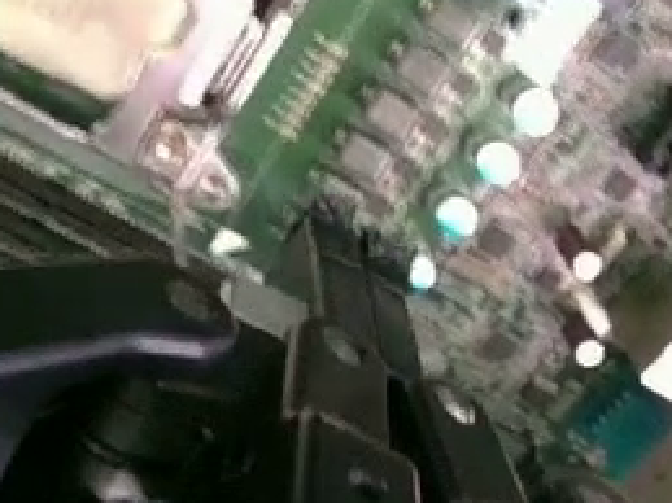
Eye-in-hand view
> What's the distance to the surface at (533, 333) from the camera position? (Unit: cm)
23.8 centimeters.
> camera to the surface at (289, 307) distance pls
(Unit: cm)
13.4 centimeters.
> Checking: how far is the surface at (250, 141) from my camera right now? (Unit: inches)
8.4 inches.
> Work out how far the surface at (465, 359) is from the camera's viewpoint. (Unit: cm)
24.0 centimeters.
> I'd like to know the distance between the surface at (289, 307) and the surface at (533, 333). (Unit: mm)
116 millimeters.
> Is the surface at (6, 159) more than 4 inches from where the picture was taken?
Yes.
